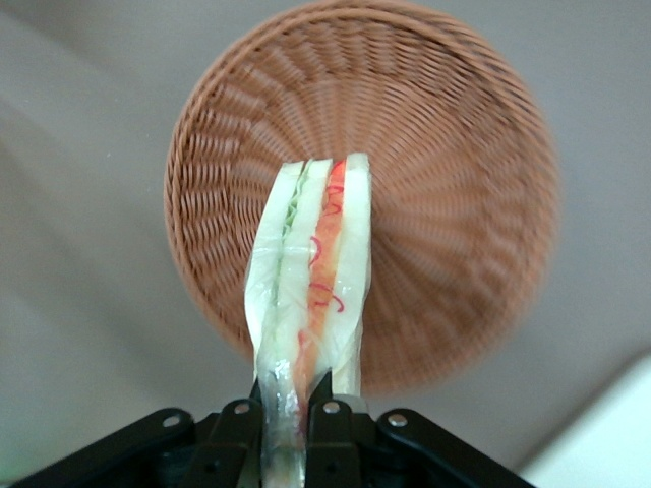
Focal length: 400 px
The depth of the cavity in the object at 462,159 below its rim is 2 inches.
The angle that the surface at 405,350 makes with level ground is 48 degrees.
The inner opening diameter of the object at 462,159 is 11 inches.
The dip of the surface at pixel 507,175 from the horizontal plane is 53 degrees.
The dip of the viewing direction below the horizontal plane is 74 degrees.
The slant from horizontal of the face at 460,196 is 5 degrees.
